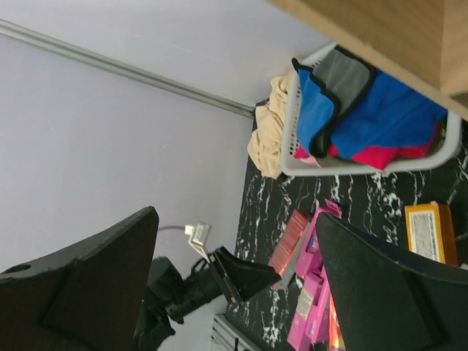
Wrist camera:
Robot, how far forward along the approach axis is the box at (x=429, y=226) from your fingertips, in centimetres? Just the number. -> 13.1
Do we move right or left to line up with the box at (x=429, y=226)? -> right
